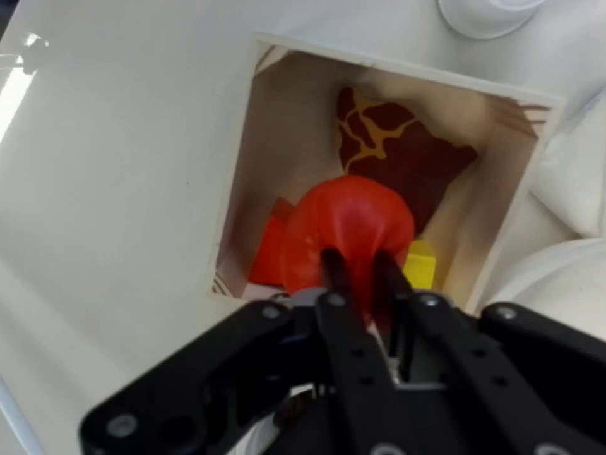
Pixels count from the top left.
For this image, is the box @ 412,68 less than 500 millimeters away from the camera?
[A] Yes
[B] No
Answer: [A] Yes
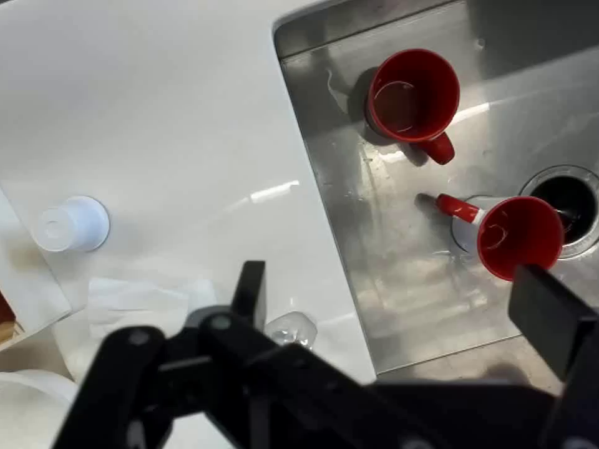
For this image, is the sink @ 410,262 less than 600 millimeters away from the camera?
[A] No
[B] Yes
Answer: [A] No
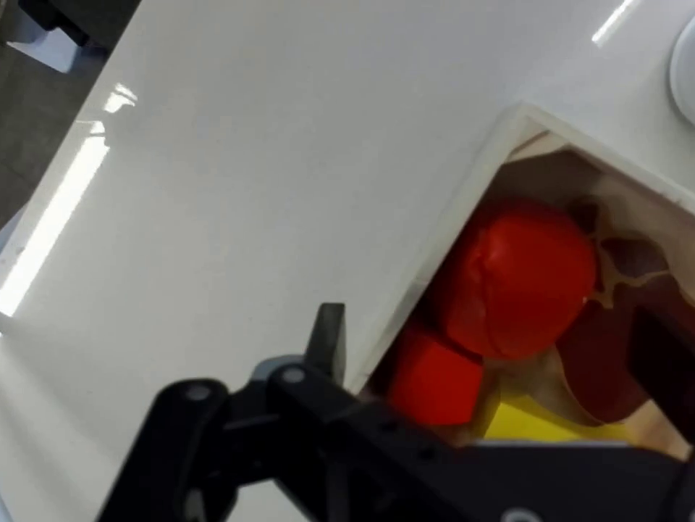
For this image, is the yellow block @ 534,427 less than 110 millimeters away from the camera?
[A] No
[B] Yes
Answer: [A] No
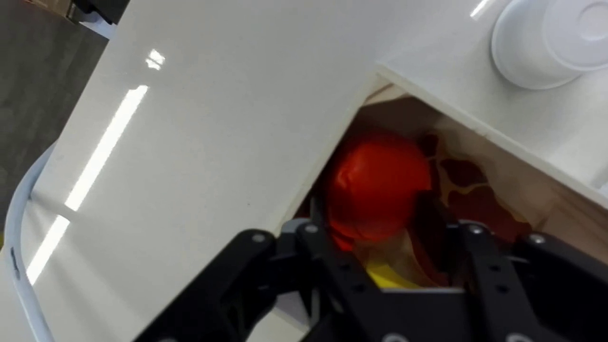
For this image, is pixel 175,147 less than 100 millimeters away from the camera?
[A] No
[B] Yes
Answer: [A] No
